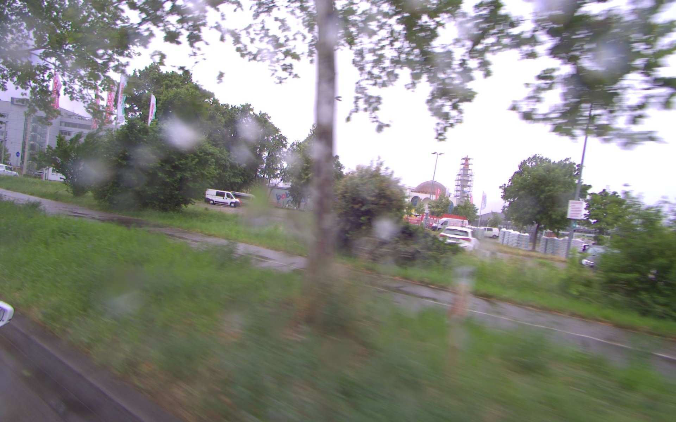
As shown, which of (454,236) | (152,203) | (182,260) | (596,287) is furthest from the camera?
(152,203)

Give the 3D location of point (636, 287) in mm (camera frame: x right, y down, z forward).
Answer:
(7329, 1580, 8571)

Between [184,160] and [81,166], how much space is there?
11.6m

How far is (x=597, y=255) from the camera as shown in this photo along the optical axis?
8.66 meters

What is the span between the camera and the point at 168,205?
19461 mm

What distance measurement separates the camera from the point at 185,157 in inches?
735

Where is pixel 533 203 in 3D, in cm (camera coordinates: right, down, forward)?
(1521, -126, 2719)

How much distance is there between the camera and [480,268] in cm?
1044

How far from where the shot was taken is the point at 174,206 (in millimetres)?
19555

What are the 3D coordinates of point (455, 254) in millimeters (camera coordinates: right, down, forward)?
(3978, 1115, 11931)

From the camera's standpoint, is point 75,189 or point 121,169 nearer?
point 121,169

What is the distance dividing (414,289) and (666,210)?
631cm

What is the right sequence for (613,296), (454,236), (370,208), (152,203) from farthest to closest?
(152,203) > (454,236) > (370,208) > (613,296)

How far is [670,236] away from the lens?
7738 mm

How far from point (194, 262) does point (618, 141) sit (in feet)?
20.5

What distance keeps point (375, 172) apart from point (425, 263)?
162 inches

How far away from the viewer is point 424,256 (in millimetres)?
10983

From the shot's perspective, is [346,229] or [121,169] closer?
[346,229]

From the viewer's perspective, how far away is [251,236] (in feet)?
46.1

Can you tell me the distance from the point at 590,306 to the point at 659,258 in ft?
6.04

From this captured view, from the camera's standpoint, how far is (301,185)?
2261 cm

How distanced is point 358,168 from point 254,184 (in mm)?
68158

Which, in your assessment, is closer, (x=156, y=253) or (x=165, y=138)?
(x=156, y=253)
